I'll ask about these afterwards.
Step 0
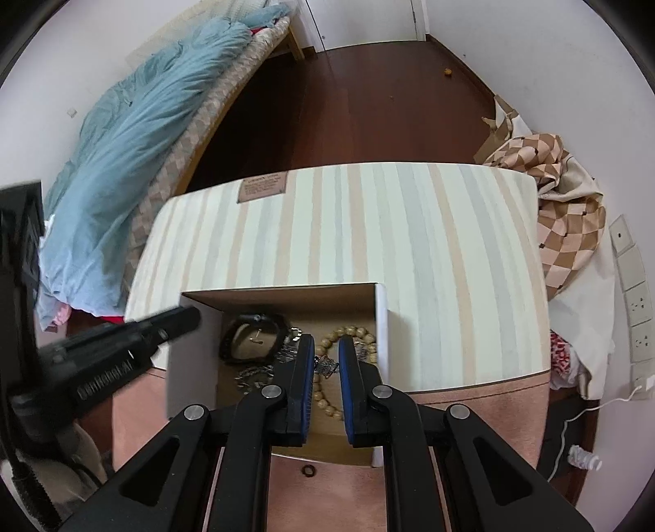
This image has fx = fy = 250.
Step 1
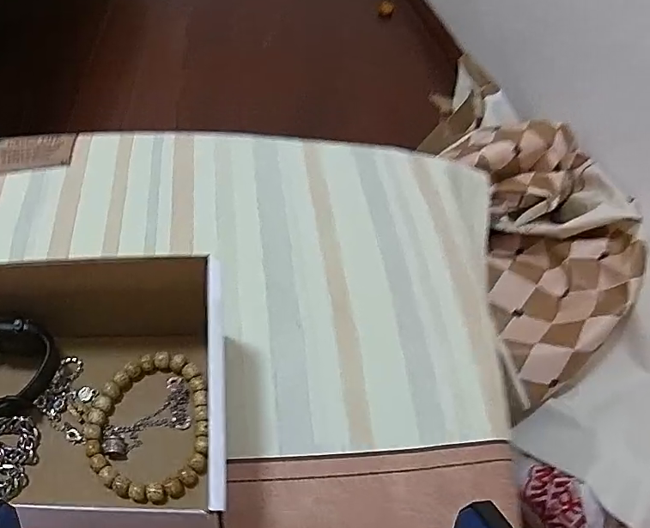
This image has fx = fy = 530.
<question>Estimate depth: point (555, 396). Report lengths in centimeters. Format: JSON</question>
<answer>{"value_cm": 64.7}</answer>
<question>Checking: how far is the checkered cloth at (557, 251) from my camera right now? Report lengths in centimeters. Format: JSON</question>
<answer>{"value_cm": 71.1}</answer>
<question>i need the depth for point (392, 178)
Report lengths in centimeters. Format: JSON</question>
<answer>{"value_cm": 40.3}</answer>
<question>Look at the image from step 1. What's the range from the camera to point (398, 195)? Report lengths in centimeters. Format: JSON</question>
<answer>{"value_cm": 39.2}</answer>
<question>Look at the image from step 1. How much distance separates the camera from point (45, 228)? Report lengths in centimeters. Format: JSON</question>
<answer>{"value_cm": 32.7}</answer>
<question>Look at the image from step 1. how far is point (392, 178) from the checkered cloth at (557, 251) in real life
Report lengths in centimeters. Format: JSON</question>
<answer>{"value_cm": 41.9}</answer>
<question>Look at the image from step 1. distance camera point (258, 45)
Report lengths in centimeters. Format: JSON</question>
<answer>{"value_cm": 136.7}</answer>
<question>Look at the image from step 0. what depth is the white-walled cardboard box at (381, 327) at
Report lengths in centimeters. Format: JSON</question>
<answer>{"value_cm": 14.8}</answer>
